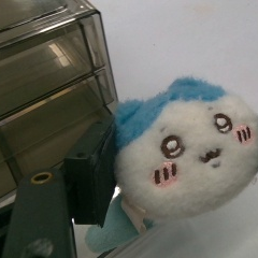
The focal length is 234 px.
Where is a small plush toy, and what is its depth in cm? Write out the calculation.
Pixel: (188, 161)
Opposite edges: (142, 101), (187, 216)
Apparent span = √((187 - 142)² + (216 - 101)²) = 123 px
True span ≈ 4.5 cm
Distance = focal length × true span / apparent span = 234 × 4.5 / 123 = 8.6 cm
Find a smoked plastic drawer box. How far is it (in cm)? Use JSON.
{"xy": [17, 91], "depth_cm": 11.2}
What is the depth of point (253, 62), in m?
0.240
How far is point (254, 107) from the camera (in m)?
0.208
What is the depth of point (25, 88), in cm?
11.3
